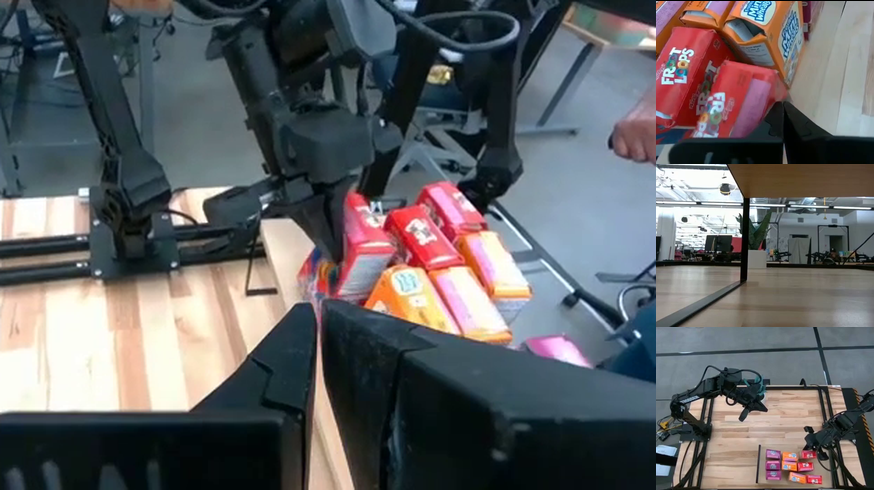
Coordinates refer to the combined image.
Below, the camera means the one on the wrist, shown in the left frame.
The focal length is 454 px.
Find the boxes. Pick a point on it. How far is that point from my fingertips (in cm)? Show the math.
Where the fingertips would meet: at (315, 322), depth ≈ 11.0 cm
Boxes: at (423, 254), depth ≈ 39.5 cm
Ahead = object depth − fingertip depth = 39.5 − 11.0 = 28.5 cm
Right of the fingertips ≈ 12.0 cm
Down from the fingertips ≈ -1.0 cm
Straight-line distance = √(ahead² + right² + down²) = √(28.5² + 12.0² + (-1.0)²) = 30.9 cm
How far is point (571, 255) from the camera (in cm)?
222.9
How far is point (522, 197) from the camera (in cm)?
257.6
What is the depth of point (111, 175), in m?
0.587
